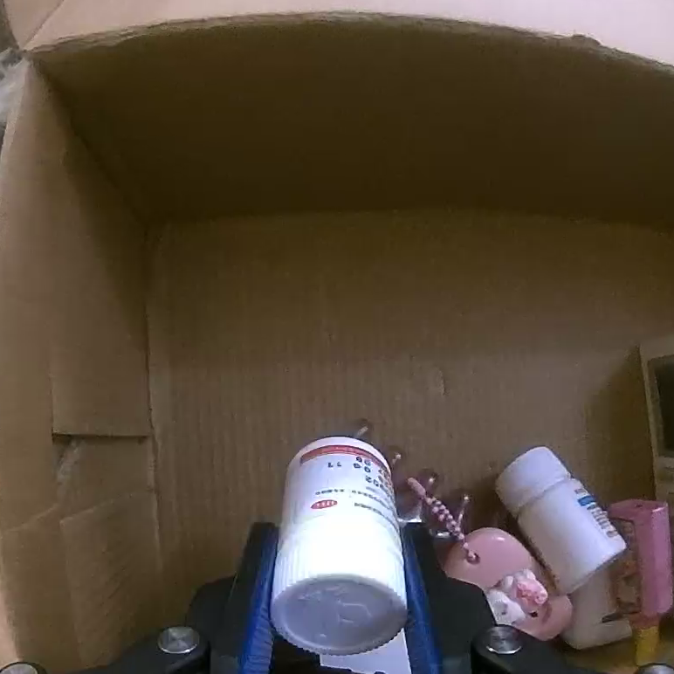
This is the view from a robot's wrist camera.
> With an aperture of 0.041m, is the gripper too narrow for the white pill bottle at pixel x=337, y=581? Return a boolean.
False
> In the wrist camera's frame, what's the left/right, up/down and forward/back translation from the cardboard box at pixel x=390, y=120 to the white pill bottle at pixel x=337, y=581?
0.014m left, 0.105m down, 0.038m back
